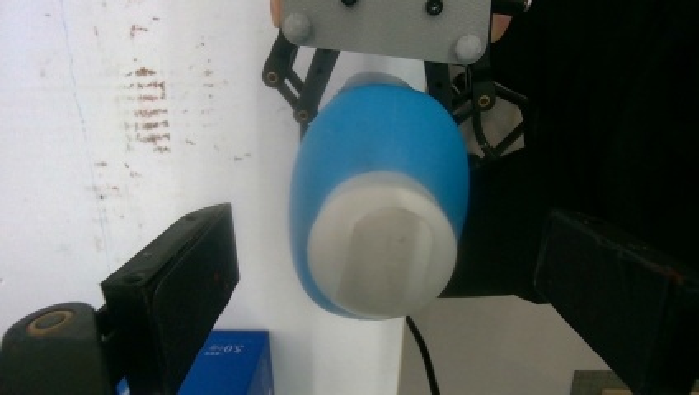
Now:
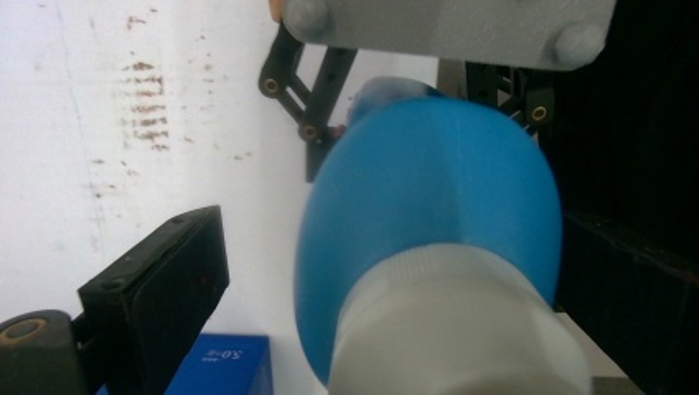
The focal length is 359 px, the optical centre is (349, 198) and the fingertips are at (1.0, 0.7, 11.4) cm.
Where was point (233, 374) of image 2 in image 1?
[235, 367]
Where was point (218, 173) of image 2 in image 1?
[219, 174]
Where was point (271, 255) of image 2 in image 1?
[270, 252]
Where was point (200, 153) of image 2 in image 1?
[201, 155]
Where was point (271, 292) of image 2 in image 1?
[270, 287]
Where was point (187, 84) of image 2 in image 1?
[188, 89]
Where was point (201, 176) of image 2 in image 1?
[202, 177]
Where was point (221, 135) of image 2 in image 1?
[221, 137]
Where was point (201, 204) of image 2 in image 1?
[209, 203]
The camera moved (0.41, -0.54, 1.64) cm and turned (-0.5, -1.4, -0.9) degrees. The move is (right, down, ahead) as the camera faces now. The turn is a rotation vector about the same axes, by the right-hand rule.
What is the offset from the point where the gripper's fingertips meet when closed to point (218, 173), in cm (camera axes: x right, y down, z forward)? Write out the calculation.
In image 1: (219, 174)
Lens distortion: small
With the camera's turn undone = (219, 174) rotated by (0.5, 1.4, 0.9) degrees = (229, 169)
Disparity in x = 229 - 218 = 11 px
Pixels from centre = 229 - 349 = -120 px
Depth = (focal length · move right - pixels from centre · move ahead) / disparity = (359 · 0.41 - (-120) · 1.64) / 11 = (147.19 - (-196.8)) / 11 = 343.99 / 11 = 31.3 cm
Right of the camera = (x - centre x) · depth / focal length = (218 - 349) · 31.3 / 359 = -11.4 cm
Down from the camera = (y - centre y) · depth / focal length = (173 - 198) · 31.3 / 359 = -2.2 cm
Offset = (right, down, depth) - fingertips = (-11.4, -2.2, 31.3) - (1.0, 0.7, 11.4) = (-12.4, -2.9, 19.9) cm
Between the fingers? no
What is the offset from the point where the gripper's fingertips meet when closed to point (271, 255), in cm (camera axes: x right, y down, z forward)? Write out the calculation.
In image 1: (270, 252)
Lens distortion: small
With the camera's turn undone = (270, 252) rotated by (0.5, 1.4, 0.9) degrees = (278, 247)
Disparity in y = 247 - 255 = -8 px, too small to triangulate
Depth by eye ≈ 34.0 cm
Right of the camera = (x - centre x) · depth / focal length = (271 - 349) · 34.0 / 359 = -7.4 cm
Down from the camera = (y - centre y) · depth / focal length = (255 - 198) · 34.0 / 359 = 5.4 cm
Offset = (right, down, depth) - fingertips = (-7.4, 5.4, 34.0) - (1.0, 0.7, 11.4) = (-8.4, 4.7, 22.6) cm
Between the fingers? no
